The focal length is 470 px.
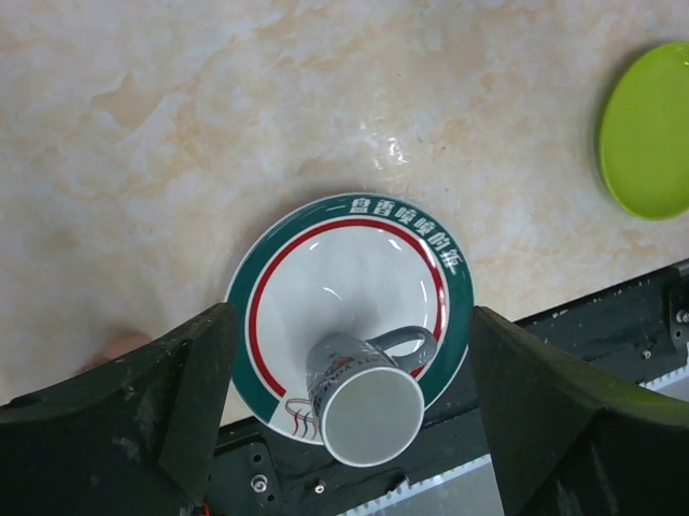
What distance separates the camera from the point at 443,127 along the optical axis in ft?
1.174

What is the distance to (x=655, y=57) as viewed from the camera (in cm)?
38.4

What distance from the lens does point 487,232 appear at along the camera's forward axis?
0.390 metres

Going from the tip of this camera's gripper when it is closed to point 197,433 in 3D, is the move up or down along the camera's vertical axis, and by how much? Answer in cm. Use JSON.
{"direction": "down", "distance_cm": 2.3}

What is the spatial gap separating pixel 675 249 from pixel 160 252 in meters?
0.477

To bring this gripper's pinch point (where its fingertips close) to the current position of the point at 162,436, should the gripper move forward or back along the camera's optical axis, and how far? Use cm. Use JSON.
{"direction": "back", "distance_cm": 5.7}

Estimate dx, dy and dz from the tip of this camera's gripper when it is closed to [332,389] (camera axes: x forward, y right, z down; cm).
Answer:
(13.1, -0.9, 6.0)

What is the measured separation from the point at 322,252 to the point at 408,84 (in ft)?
0.457

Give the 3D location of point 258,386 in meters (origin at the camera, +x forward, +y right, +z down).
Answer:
(0.347, -0.064, 0.096)

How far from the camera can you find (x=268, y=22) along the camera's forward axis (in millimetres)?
306

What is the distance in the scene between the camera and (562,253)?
418 mm

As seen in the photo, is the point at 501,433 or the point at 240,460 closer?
the point at 501,433

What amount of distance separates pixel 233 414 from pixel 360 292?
0.451 feet

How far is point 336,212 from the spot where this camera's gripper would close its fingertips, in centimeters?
18.9

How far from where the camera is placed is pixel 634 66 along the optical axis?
0.378m

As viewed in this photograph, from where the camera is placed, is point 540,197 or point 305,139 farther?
point 540,197

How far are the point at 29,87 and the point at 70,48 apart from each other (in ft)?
0.110

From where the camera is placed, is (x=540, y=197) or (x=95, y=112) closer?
(x=95, y=112)

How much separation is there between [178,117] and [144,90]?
0.082ft

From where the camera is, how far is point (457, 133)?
362 mm

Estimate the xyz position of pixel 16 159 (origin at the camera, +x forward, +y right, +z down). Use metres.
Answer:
(0.284, -0.201, -0.060)

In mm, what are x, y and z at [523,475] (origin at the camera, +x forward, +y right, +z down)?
(100, 39, 47)

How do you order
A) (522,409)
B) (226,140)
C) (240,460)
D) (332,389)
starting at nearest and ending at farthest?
(522,409) < (332,389) < (226,140) < (240,460)

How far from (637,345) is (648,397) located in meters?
0.463

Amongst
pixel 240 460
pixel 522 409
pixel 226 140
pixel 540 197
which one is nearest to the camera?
pixel 522 409

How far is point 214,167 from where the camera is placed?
317 mm

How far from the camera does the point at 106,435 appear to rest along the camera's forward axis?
0.071m
